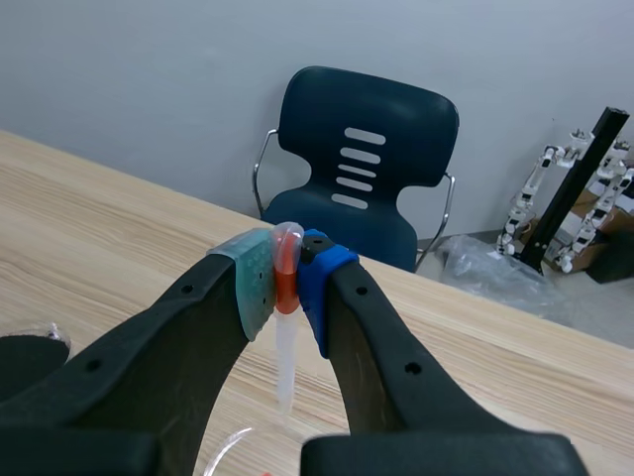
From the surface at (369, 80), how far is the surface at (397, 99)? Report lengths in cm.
Approximately 8.7 cm.

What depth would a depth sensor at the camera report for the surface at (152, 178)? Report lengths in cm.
Depth: 116.4 cm.

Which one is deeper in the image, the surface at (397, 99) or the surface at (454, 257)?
The more distant is the surface at (454, 257).

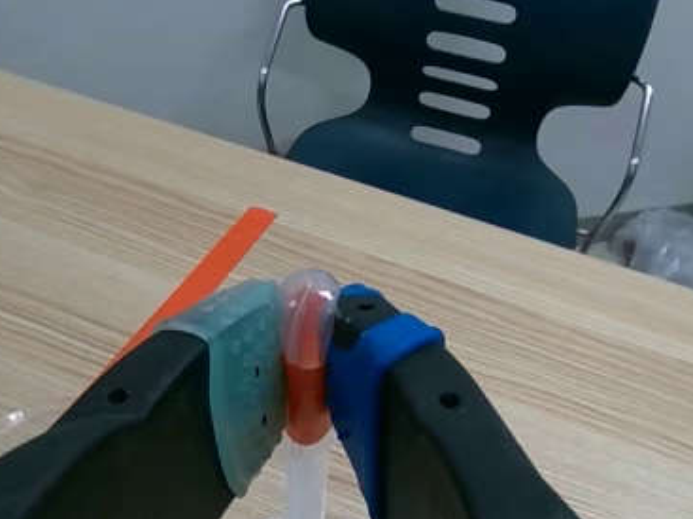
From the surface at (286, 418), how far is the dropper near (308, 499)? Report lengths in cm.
Approximately 2.6 cm.

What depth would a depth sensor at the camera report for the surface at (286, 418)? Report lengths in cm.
Depth: 12.3 cm.

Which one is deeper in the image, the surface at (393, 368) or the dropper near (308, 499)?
The more distant is the dropper near (308, 499).

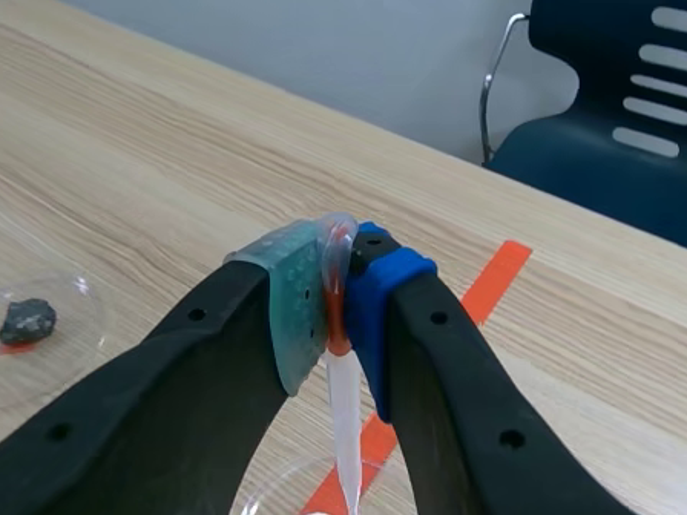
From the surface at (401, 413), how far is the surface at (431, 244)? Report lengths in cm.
Approximately 32.1 cm.

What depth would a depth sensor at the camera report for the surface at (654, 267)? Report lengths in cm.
Depth: 39.0 cm.

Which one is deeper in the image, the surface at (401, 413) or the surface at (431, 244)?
The more distant is the surface at (431, 244).

